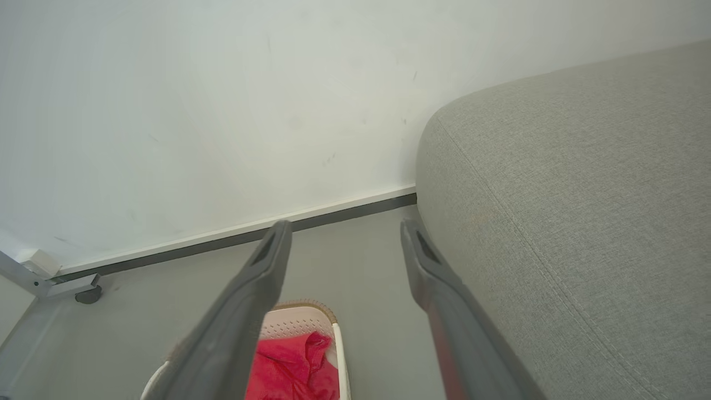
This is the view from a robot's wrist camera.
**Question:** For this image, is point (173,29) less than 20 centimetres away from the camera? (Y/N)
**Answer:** N

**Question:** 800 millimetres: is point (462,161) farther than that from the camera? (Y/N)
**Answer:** N

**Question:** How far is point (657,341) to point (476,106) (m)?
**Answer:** 0.340 metres

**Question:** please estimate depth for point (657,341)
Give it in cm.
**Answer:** 16.1 centimetres

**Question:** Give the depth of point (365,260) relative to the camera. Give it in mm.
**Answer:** 631 millimetres

